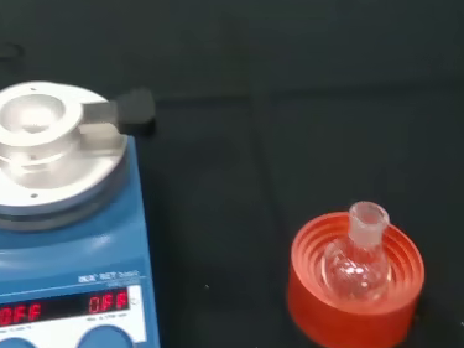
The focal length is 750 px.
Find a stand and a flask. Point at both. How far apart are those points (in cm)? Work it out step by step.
Stand: at (353, 332), depth ≈ 53.2 cm
Flask: at (356, 259), depth ≈ 54.3 cm
Difference in the image plane ≈ 4.9 cm
Depth difference = 54.3 - 53.2 = 1.1 cm
Distance = √(difference in the image plane² + depth difference²) = √(4.9² + 1.1²) = 5.0 cm
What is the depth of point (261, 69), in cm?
81.5
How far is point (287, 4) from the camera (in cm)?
91.6
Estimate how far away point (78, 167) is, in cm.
57.2
